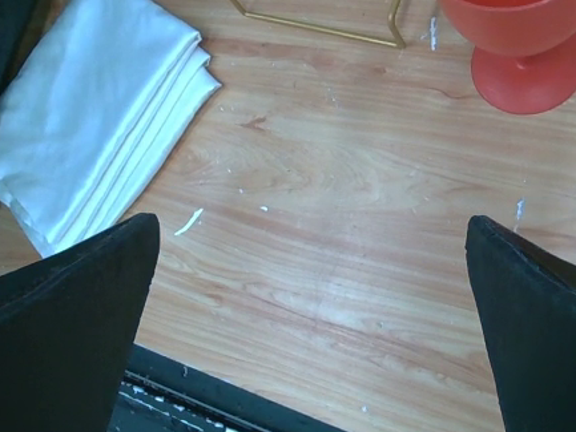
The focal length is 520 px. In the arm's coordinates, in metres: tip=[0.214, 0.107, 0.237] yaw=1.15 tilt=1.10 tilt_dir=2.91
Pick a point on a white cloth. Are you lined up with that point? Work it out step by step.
White cloth: pixel (99, 105)
Going straight down, the gripper lands at: (437, 251)
Gap right in the picture ≈ -0.302 m
Gap up in the picture ≈ 0.133 m
Picture right, in the arm's axes = (cos(yaw), sin(yaw)) = (cos(1.15), sin(1.15)) = (0.408, 0.913)
Picture up, in the arm's axes = (-sin(yaw), cos(yaw)) = (-0.913, 0.408)
Move = gap right × picture right + gap up × picture up = -0.302 × (0.408, 0.913) + 0.133 × (-0.913, 0.408) = (-0.245, -0.221) m
Goal = tip + move = (0.214, 0.107) + (-0.245, -0.221) = (-0.031, -0.114) m
Length of the move = √((-0.245)² + (-0.221)²) = 0.330 m
Lined up (within 0.02 m)? 0.330 ≥ 0.02, so no
